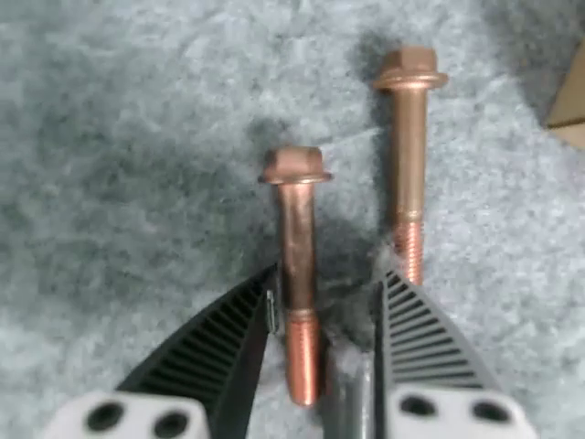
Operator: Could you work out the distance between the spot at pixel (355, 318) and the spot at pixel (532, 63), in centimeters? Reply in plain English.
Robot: As the crow flies, the spot at pixel (355, 318) to the spot at pixel (532, 63) is 9.5 centimeters.
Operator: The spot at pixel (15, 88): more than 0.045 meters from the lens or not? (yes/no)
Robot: yes
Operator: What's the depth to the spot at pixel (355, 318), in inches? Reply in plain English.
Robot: The depth of the spot at pixel (355, 318) is 4.8 inches.
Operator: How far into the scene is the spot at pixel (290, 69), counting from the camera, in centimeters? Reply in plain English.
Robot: The spot at pixel (290, 69) is at a depth of 11.7 centimeters.
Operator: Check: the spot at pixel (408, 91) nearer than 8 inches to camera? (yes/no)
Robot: yes
